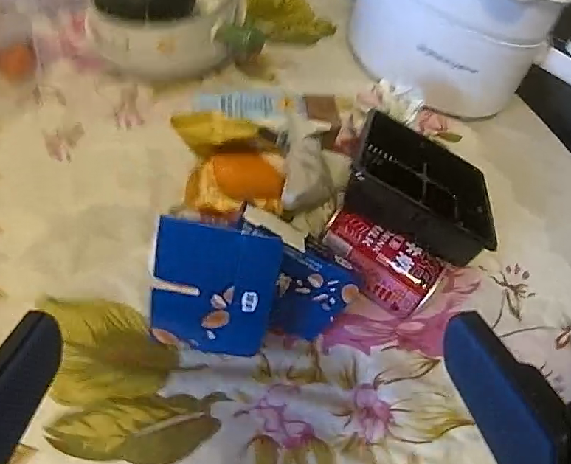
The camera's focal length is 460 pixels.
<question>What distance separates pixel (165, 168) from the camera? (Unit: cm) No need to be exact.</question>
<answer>37 cm.</answer>
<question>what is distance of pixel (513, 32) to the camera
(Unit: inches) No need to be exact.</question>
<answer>14 in.</answer>
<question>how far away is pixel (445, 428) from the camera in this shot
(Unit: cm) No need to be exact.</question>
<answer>28 cm.</answer>
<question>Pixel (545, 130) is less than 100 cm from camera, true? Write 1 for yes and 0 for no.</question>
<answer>1</answer>
